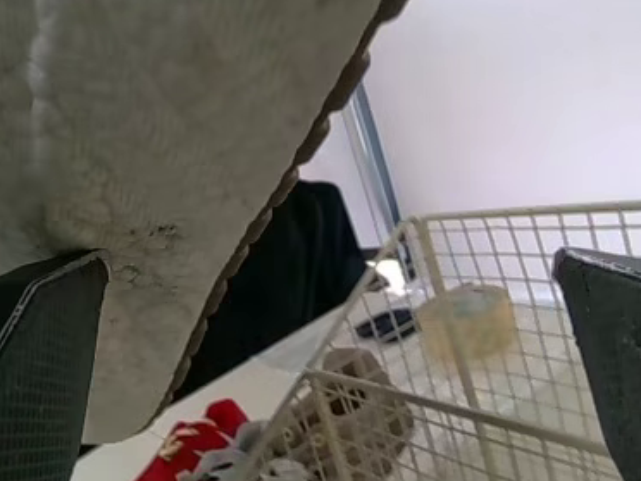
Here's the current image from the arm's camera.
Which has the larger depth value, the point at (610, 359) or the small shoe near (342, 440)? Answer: My answer is the small shoe near (342, 440).
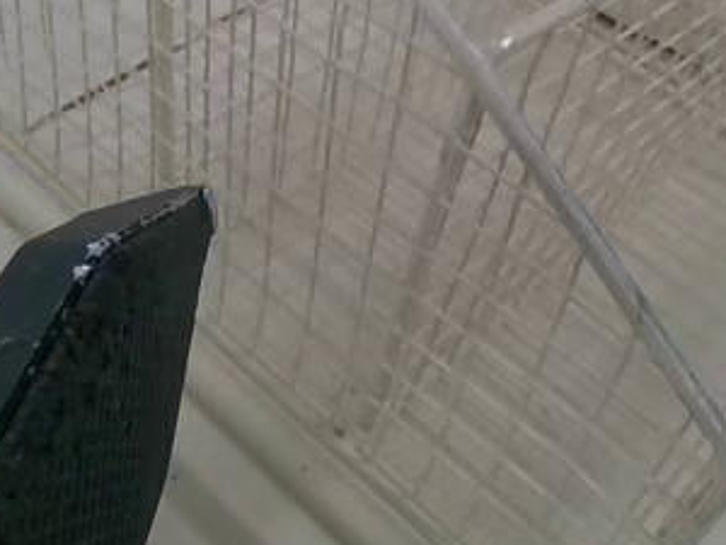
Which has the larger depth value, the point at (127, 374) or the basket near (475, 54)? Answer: My answer is the basket near (475, 54).
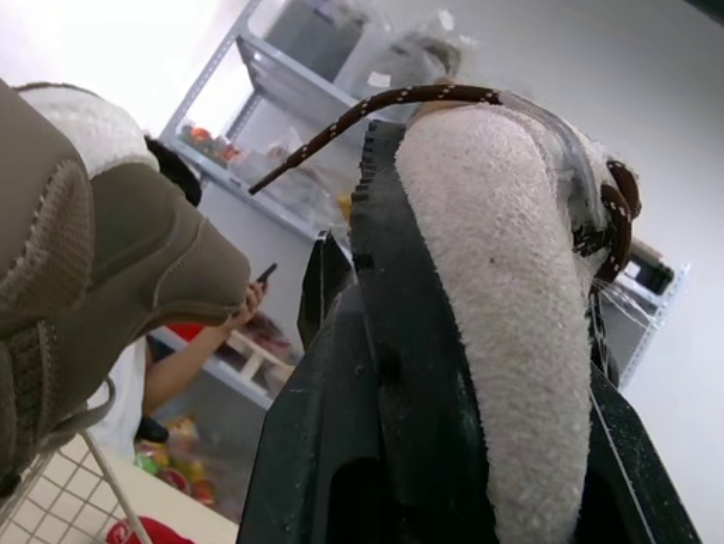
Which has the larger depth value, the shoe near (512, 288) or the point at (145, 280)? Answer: My answer is the point at (145, 280).
